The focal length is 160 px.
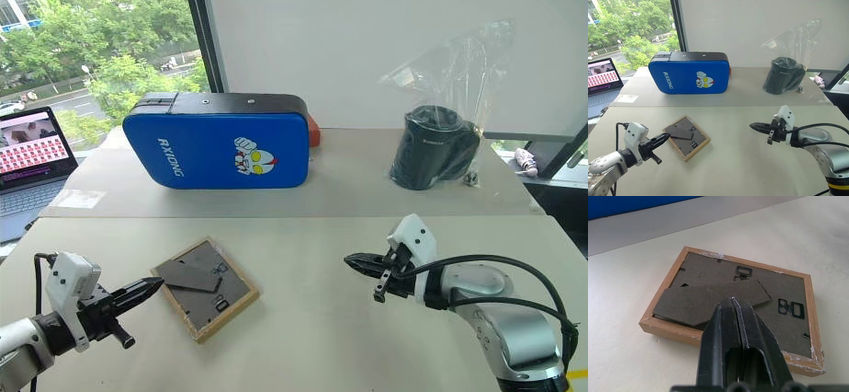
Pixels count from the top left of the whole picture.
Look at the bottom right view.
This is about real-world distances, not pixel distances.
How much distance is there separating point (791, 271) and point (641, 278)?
0.186 meters

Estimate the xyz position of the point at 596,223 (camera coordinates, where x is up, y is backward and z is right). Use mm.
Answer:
(113, -251, -194)

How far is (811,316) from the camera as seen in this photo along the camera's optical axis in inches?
6.13

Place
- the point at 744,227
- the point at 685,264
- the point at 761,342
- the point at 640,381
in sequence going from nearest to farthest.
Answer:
1. the point at 761,342
2. the point at 640,381
3. the point at 685,264
4. the point at 744,227

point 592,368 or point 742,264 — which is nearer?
point 592,368

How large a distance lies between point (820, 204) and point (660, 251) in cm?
37.7

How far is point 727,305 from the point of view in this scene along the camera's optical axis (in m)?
0.079

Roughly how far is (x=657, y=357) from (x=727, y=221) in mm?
251

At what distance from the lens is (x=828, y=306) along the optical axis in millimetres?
202

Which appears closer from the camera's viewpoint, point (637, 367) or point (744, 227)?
point (637, 367)

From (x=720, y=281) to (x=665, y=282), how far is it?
0.057m

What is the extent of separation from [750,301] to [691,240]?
0.497ft

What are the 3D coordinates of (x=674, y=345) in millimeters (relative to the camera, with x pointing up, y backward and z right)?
(-49, -155, -43)

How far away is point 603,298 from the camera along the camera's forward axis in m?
0.179

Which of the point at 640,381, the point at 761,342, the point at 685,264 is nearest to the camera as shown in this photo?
the point at 761,342

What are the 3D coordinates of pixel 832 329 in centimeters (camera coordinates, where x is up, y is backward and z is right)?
(-4.0, -18.4, 13.3)

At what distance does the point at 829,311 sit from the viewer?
198 mm

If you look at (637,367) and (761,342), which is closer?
(761,342)

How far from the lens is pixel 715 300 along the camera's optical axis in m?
0.151

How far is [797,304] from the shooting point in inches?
6.46

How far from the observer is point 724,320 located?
0.068 metres

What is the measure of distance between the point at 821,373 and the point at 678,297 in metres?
0.137

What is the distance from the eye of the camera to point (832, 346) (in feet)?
0.564
